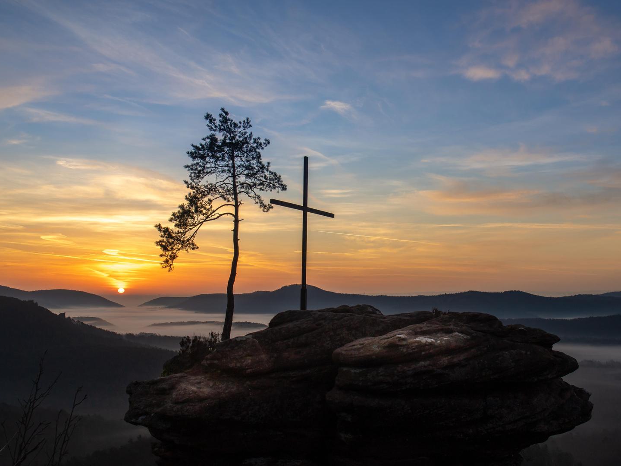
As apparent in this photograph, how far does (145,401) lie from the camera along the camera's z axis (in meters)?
19.5

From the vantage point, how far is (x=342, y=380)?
17735 millimetres

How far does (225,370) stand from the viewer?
19.8 metres

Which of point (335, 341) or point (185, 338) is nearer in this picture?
point (335, 341)

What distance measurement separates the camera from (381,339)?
711 inches

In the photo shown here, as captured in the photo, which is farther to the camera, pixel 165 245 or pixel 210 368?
pixel 165 245

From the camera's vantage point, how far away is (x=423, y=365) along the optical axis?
55.8 feet

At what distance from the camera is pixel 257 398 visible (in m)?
19.0

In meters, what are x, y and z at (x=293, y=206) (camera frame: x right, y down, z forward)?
(-1.04, -1.70, 28.50)

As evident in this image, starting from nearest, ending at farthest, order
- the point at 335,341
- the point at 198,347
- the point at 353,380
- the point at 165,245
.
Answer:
the point at 353,380 < the point at 335,341 < the point at 198,347 < the point at 165,245

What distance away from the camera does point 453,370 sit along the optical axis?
1707cm

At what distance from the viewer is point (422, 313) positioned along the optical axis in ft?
76.2

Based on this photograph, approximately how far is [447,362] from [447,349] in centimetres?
52

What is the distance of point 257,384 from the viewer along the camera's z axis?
1941 centimetres

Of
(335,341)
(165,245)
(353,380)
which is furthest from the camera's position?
(165,245)

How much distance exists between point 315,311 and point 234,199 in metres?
14.6

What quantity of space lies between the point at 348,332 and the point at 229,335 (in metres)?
12.7

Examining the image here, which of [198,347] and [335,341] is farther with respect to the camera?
[198,347]

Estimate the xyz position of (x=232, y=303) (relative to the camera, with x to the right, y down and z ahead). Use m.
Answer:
(-5.50, 5.06, 32.49)

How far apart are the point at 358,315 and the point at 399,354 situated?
5.09 m

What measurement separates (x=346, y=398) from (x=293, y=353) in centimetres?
371

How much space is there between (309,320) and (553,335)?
1126 centimetres

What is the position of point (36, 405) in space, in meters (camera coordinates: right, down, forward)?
(-3.69, 2.34, 6.38)
